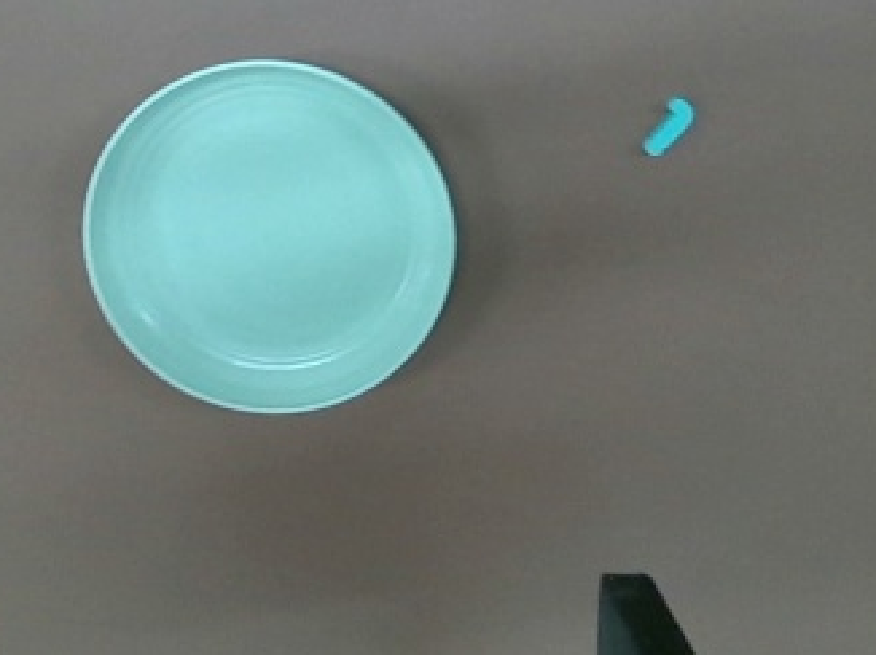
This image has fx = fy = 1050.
How far to the left or right of where the gripper is pointing is the green plate at pixel (270, 237) in mm? Format: JSON Use signs: + is left.
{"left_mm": 40}
How far does the hand need to go straight ahead to be even with the green plate at pixel (270, 237) in mm? Format: JSON
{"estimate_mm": 411}
Seen from my wrist camera, is the green plate at pixel (270, 237) above or below my line, and how far in mm? Format: JSON Use signs: + is up.
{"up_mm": 8}
